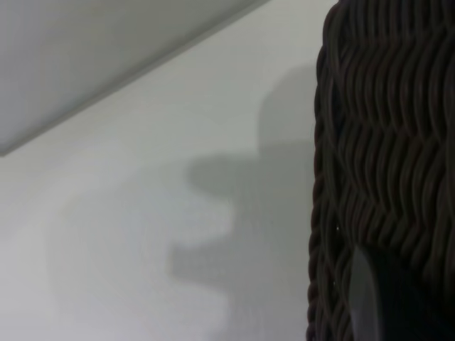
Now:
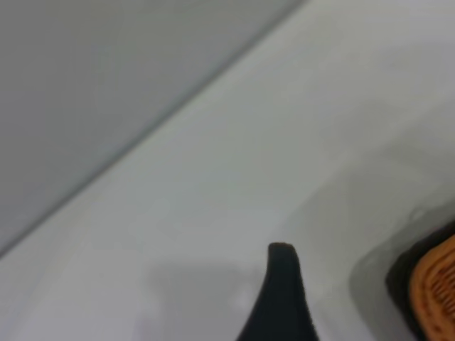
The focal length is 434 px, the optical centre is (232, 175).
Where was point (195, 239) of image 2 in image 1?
[221, 203]
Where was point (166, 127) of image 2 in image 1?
[212, 35]
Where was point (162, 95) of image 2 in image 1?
out of view
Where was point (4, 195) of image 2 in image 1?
out of view
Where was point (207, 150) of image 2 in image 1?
[265, 80]
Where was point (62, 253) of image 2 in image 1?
[46, 182]
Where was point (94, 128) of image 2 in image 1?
[106, 17]
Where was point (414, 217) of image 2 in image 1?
out of view
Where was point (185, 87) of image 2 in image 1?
out of view
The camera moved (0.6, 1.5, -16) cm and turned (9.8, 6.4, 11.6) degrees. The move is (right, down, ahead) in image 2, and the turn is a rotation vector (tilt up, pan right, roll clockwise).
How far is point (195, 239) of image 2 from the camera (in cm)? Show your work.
In image 1: (221, 203)
Lens distortion: small
Without the rotation = (221, 203) rotated by (-9.8, -6.4, -11.6) degrees = (185, 286)
Parallax in y = 286 - 239 = 47 px
Pixels from centre = 286 - 175 = 111 px
Depth = (focal length × move down - pixels from centre × move ahead) / parallax = (434 × 1.5 - 111 × (-16)) / 47 = (651 - (-1776)) / 47 = 2427 / 47 = 51.6 cm
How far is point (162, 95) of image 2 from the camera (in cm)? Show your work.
In image 1: out of view, so can't triangulate
Depth ≈ 53.7 cm
